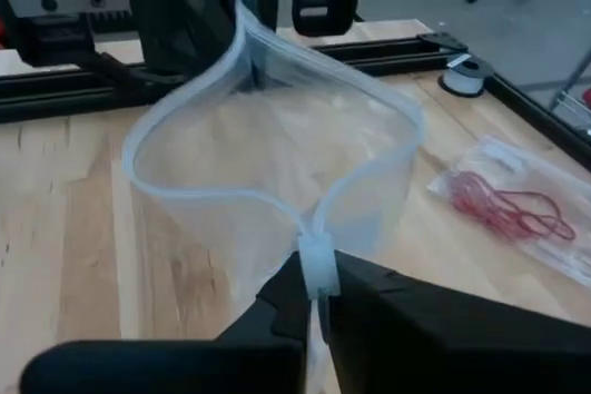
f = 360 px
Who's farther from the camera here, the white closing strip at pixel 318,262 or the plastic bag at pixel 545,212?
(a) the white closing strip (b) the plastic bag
b
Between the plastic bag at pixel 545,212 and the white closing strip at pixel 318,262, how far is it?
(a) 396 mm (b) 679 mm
a
